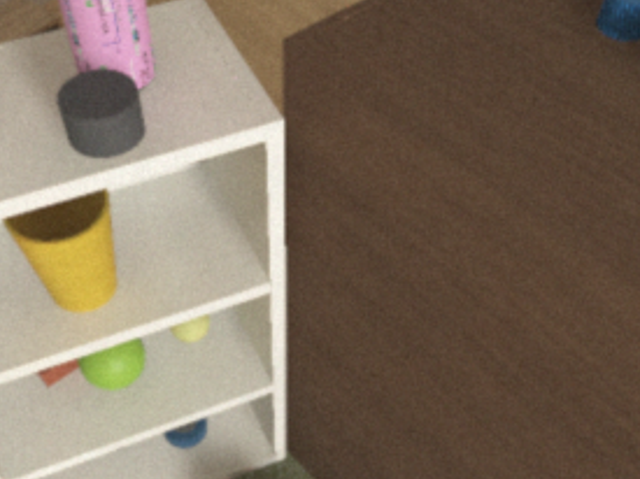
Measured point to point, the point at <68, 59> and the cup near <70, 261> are 14.3 cm apart.
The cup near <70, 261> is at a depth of 53.6 cm.
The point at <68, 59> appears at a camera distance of 54.8 cm.
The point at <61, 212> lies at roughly 59.0 cm from the camera.
